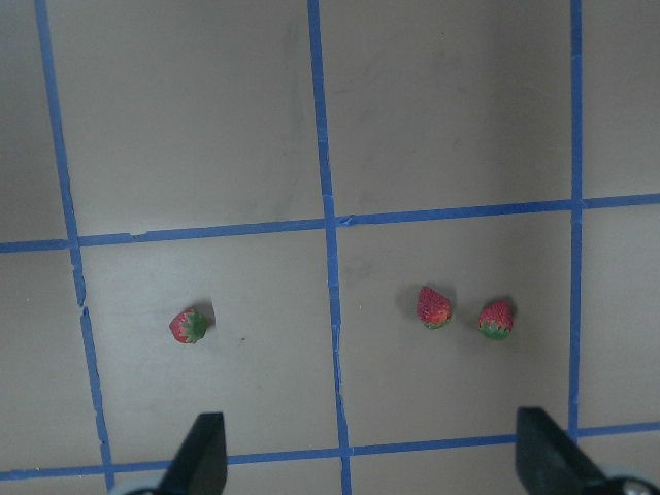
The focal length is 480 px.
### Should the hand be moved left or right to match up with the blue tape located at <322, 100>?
left

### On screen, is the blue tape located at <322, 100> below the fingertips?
no

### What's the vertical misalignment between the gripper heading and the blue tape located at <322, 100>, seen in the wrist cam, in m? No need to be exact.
up 0.16 m

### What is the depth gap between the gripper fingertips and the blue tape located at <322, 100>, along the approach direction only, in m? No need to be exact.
0.30 m

